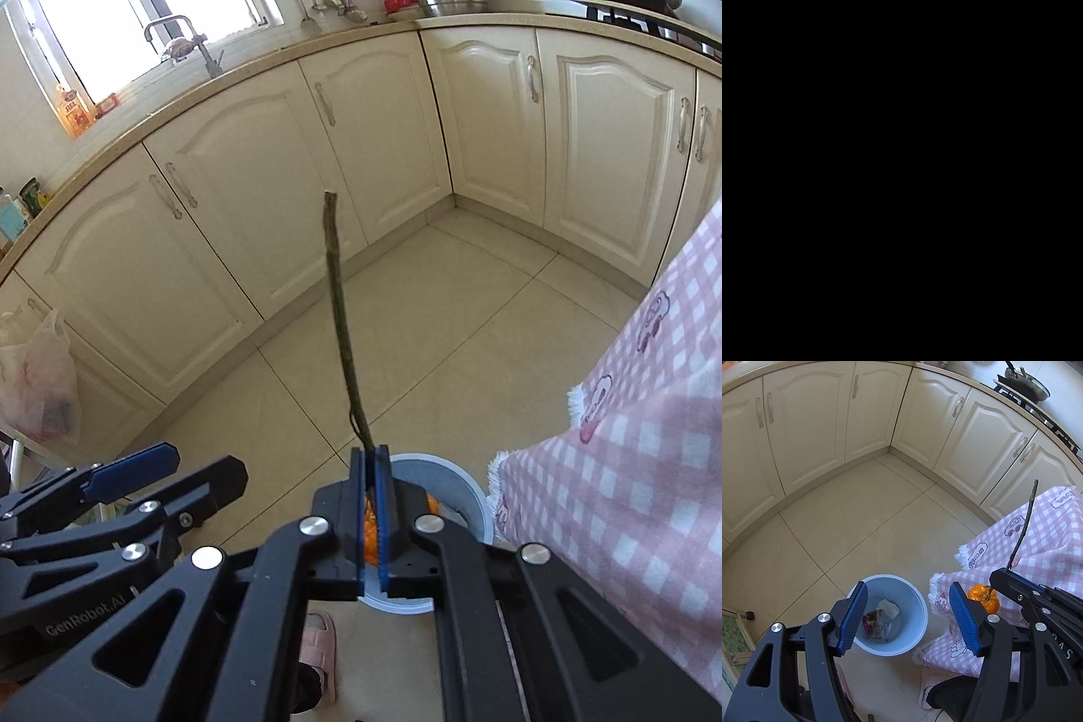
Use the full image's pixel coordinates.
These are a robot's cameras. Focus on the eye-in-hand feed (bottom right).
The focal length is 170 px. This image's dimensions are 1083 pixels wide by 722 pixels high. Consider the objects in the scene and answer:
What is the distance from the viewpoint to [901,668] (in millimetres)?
585

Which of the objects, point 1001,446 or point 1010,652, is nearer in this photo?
point 1010,652

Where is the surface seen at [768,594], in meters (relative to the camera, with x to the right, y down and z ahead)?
(-0.626, 0.244, 0.585)

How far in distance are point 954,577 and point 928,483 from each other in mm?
969

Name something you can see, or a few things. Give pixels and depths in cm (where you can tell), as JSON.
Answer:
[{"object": "small orange pumpkin-like fruit", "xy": [984, 600]}, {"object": "light blue bin", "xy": [911, 600], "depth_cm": 55.0}, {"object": "crumpled purple wrapper", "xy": [872, 622], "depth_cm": 61.5}, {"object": "pink checked cloth", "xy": [1052, 538], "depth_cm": 20.1}]

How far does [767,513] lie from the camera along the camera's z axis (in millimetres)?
715

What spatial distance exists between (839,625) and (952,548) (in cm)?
93.8

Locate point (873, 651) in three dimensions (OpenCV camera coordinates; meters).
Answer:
(-0.079, 0.296, 0.390)

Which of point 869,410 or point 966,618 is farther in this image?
point 869,410

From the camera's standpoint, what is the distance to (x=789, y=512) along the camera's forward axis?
0.810 meters

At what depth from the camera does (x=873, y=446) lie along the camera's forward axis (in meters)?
1.080

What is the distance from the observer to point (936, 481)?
118.4 cm

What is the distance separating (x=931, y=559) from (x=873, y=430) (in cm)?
89.7

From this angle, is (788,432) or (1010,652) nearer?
(1010,652)

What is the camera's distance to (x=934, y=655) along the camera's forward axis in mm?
420

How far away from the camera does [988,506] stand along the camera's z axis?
1.026 m

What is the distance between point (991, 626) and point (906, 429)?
1.280m

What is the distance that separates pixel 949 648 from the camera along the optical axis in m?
0.398
